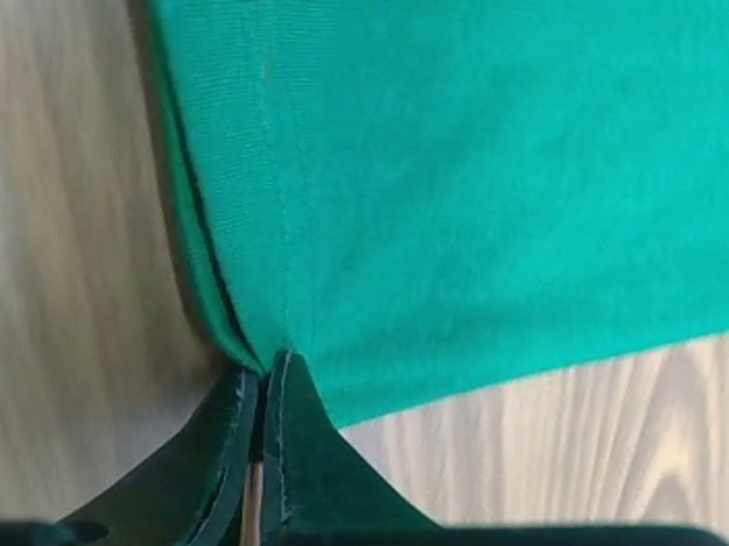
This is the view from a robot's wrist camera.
Q1. Tell me how far into the scene the point at (162, 149) sits, measured from the camera.
A: 13.2 cm
B: 6.8 cm
C: 25.9 cm
A1. A

Q2. Determine the distance from the point at (485, 269) to the point at (560, 251).
A: 3.6 cm
B: 1.6 cm
C: 7.8 cm
D: 17.0 cm
A2. B

Q3. Of the point at (309, 77) and the point at (485, 269), which lies nearer to the camera?
A: the point at (485, 269)
B: the point at (309, 77)
A3. B

